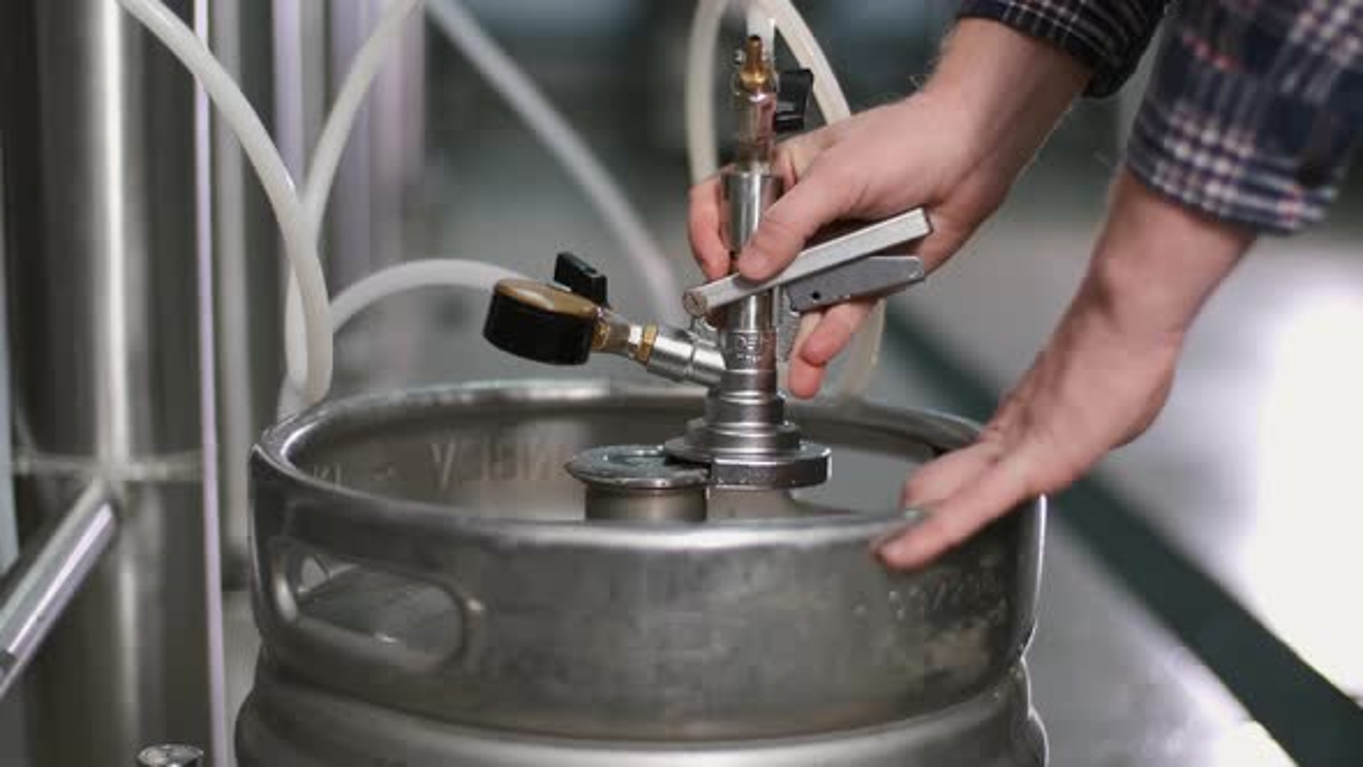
Sanity check: how long is the round metal cap at 636,470 really?
A: 0.15 m B: 0.02 m C: 0.07 m D: 0.03 m
Answer:
C
Estimate the camera's range to the round metal cap at 636,470.
A: 1.31 m B: 5.53 m C: 2.69 m
Answer:
A
